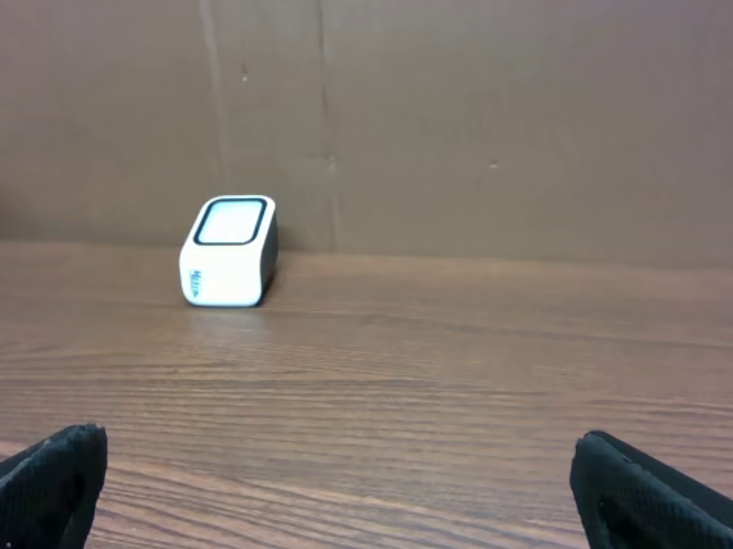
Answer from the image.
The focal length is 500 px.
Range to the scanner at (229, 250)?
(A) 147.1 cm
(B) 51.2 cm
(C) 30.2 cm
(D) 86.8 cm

(B) 51.2 cm

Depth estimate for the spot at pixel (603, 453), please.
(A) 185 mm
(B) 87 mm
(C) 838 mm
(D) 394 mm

(B) 87 mm

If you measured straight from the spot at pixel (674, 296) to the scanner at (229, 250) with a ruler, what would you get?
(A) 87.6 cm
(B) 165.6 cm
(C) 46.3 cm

(C) 46.3 cm

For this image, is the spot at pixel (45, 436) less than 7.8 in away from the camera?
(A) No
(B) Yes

(A) No

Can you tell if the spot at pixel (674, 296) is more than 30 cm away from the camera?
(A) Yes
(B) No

(A) Yes

